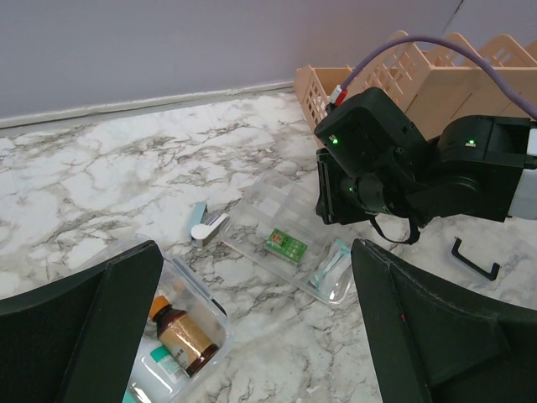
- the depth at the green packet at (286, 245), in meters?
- 0.488m.
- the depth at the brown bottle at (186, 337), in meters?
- 0.374m.
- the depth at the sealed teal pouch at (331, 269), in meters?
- 0.489m.
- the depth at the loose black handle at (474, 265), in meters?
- 0.525m.
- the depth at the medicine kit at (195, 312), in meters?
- 0.393m.
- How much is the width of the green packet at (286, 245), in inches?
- 1.5in.
